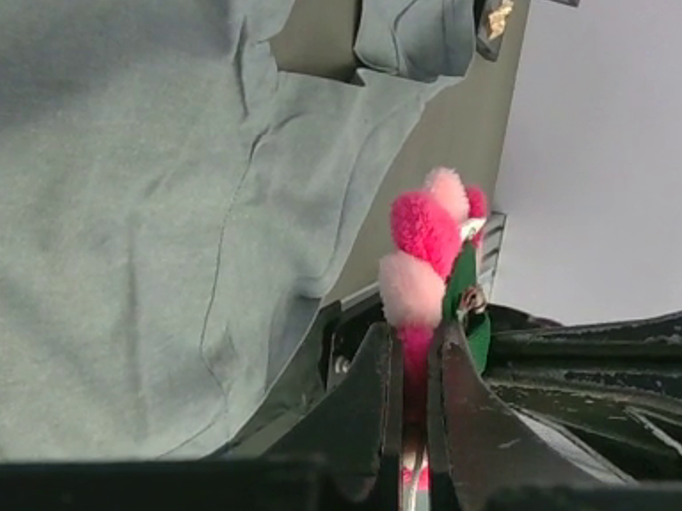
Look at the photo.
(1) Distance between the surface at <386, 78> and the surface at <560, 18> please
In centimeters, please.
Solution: Roughly 38.0 cm
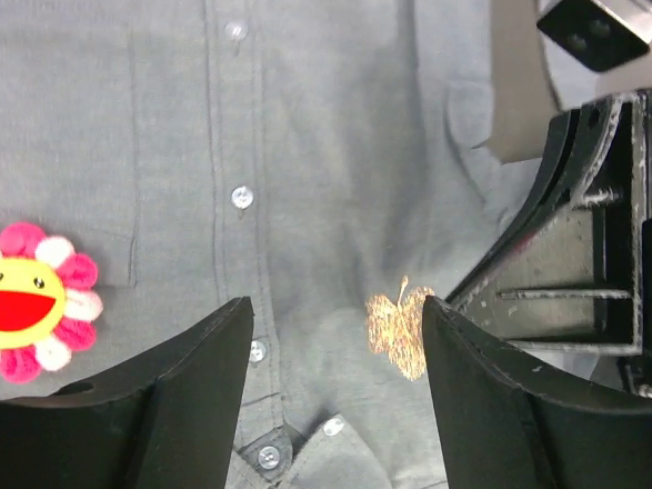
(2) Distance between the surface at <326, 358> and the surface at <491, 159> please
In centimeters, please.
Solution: Roughly 18.3 cm
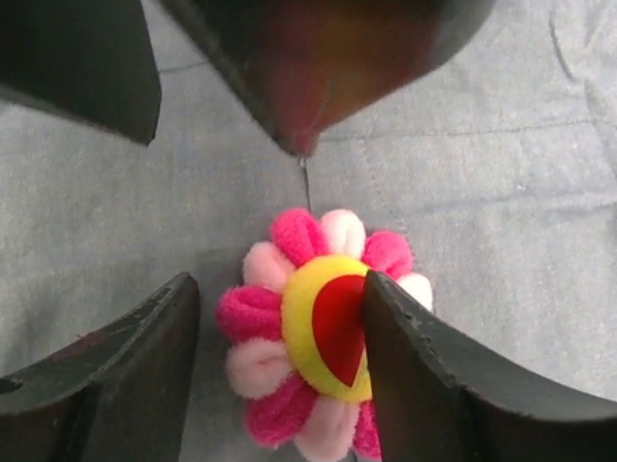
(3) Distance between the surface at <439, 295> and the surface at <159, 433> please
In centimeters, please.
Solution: Roughly 10.4 cm
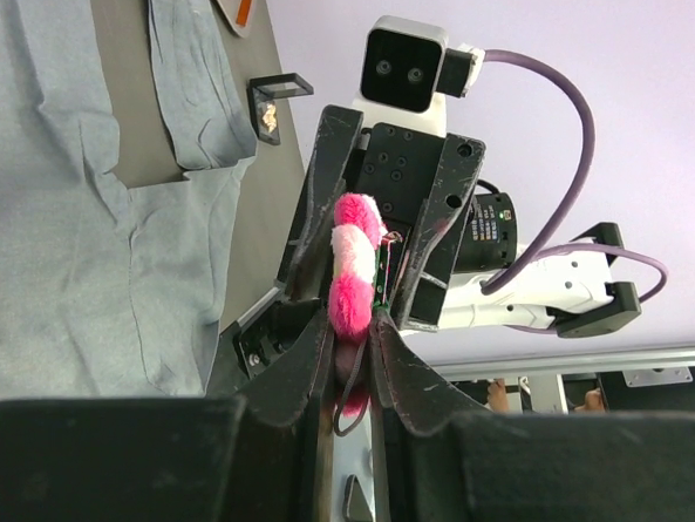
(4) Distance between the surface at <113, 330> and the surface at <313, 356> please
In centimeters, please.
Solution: Roughly 30.0 cm
